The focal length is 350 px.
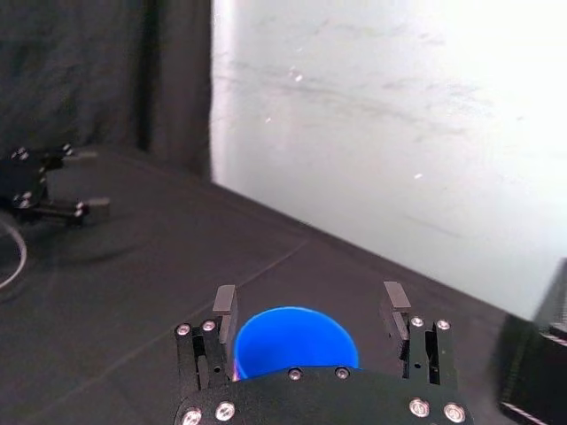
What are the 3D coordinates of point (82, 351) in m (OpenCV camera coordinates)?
(-0.171, 0.112, 0.290)

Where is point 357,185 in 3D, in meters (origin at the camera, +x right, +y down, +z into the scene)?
(0.155, -0.072, 0.769)

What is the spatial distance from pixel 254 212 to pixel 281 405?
457 mm

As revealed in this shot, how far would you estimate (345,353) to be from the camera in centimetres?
18.7

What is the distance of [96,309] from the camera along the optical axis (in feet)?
1.100

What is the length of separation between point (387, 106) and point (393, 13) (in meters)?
0.160

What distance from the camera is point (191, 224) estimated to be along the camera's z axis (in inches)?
19.91

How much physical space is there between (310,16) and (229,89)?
31.0cm

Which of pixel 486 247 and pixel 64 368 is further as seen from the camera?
pixel 486 247

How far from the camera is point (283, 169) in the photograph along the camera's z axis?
2.953 feet

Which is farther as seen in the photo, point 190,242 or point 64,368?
point 190,242

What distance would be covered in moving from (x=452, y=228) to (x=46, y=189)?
637mm

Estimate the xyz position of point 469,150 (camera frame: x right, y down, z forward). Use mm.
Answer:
(317, -118, 601)

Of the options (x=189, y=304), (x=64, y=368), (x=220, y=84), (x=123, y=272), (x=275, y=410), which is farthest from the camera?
(x=220, y=84)

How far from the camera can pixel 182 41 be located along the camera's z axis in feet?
2.597

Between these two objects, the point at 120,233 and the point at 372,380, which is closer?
the point at 372,380

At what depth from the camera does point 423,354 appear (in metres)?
0.145

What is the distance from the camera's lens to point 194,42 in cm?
79.4

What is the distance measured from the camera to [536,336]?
262 mm

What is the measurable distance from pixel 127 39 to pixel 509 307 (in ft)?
3.076

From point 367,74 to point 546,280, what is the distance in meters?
0.488

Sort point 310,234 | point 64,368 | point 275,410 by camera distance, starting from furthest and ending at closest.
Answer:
point 310,234 > point 64,368 > point 275,410

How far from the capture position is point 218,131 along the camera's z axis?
1023 mm
